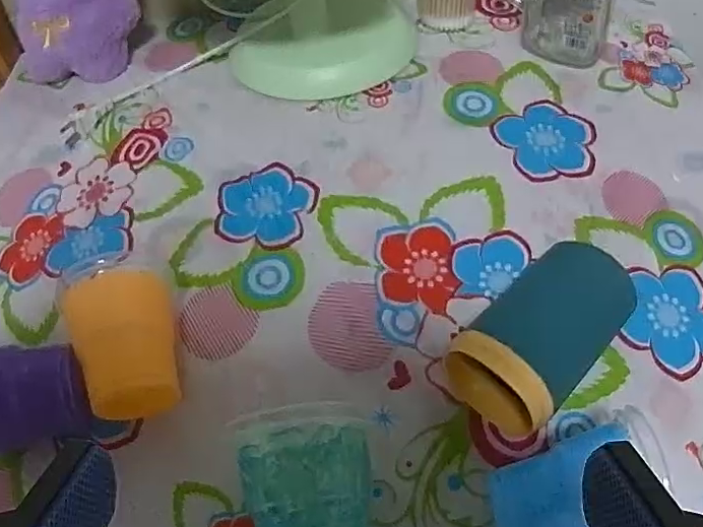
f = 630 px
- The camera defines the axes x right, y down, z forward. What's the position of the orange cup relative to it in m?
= (-0.129, 0.020, 0.336)
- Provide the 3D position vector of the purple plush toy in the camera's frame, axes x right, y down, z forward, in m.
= (-0.256, -0.253, 0.506)
